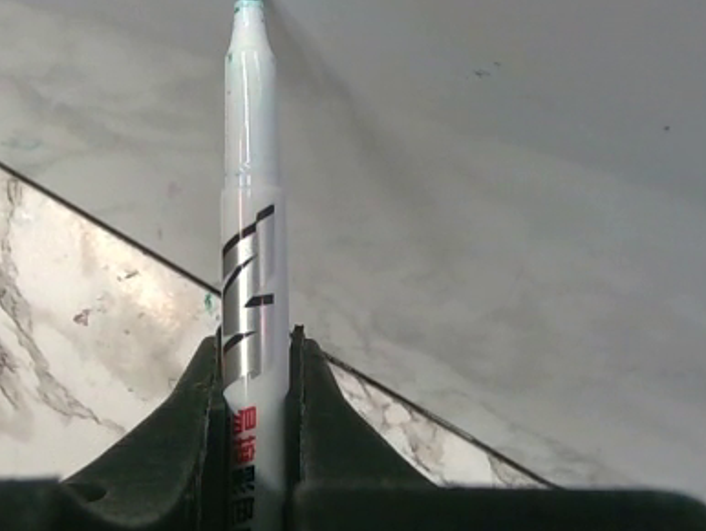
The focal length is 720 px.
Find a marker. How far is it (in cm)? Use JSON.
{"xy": [249, 209], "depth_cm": 10.8}
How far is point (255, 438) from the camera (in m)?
0.097
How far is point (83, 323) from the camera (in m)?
0.332
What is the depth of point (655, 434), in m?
0.293
